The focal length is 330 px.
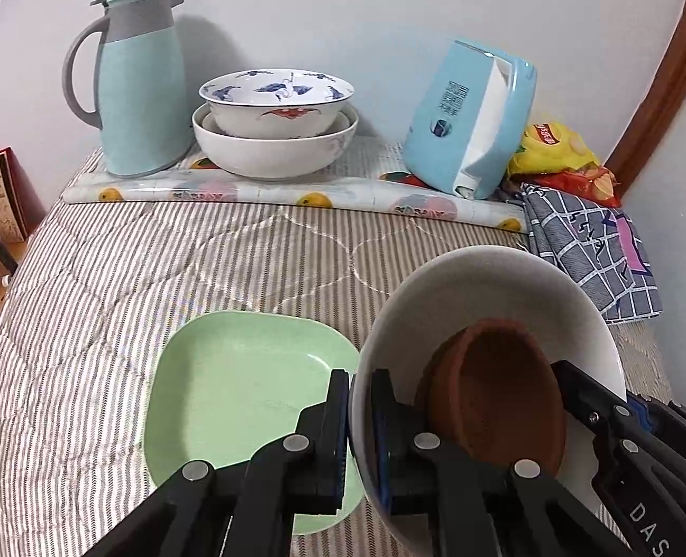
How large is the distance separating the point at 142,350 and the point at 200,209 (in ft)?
0.552

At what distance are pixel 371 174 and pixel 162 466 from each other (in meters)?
0.391

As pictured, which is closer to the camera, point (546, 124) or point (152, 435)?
point (152, 435)

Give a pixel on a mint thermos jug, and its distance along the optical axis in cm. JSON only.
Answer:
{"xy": [136, 83], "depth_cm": 26.0}

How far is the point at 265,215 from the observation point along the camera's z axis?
33.5 centimetres

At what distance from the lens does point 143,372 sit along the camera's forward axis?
0.214 m

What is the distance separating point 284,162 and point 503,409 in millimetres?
288

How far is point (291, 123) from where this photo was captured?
296mm

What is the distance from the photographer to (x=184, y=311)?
254 mm

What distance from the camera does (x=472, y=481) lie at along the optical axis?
59mm

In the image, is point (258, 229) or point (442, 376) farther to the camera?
point (258, 229)

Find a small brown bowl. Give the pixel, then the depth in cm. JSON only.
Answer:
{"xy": [501, 389], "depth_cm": 12.3}

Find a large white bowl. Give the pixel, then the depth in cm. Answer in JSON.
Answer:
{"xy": [496, 289], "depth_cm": 12.8}

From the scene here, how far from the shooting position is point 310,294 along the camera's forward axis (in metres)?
0.285

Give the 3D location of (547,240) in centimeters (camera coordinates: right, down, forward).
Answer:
(24.9, -5.0, 34.0)

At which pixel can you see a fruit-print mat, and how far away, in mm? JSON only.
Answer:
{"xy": [279, 194], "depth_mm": 334}

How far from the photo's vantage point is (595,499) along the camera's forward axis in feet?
0.250

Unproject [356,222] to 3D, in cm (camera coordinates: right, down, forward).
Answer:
(1.5, -6.1, 35.0)

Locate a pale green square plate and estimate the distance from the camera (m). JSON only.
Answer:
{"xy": [237, 389], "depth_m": 0.210}

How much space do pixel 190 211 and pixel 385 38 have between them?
0.349 meters

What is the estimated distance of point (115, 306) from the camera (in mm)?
243

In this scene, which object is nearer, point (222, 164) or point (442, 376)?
point (442, 376)
